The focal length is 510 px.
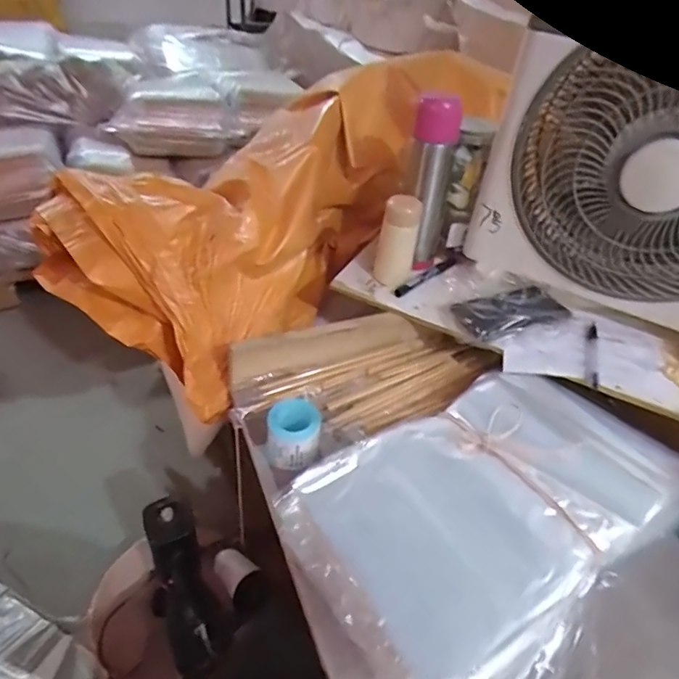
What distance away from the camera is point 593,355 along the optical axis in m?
0.654

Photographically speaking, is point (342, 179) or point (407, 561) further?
point (342, 179)

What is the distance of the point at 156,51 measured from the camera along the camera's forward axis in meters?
1.814

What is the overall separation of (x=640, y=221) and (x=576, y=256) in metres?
0.084

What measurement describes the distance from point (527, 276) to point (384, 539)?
436 mm

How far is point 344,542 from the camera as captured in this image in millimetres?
465

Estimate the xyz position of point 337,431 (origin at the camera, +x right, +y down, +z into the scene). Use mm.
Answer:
(-2, 110, 612)

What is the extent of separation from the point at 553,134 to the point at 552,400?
0.327 m

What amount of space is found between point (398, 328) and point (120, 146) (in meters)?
1.056

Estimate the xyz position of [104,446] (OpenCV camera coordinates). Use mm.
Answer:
(-615, 280, 1334)

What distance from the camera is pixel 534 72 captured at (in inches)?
23.84

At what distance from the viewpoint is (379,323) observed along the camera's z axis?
27.48 inches

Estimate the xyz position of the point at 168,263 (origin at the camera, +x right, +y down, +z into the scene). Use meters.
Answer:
(-0.223, -0.099, 0.668)

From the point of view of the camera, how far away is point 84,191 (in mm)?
710

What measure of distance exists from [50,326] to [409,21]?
3.959 feet

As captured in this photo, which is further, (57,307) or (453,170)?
(57,307)

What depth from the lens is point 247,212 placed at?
26.88 inches

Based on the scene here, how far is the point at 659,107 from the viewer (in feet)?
1.825

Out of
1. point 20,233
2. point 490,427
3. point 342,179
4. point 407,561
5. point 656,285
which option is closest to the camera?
point 407,561

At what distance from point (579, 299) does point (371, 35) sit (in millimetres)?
1179

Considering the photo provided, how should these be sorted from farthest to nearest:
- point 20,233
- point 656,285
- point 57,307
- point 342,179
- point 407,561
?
point 20,233
point 57,307
point 342,179
point 656,285
point 407,561

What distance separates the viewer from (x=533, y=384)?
0.621 metres

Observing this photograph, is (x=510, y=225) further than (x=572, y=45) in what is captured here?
Yes
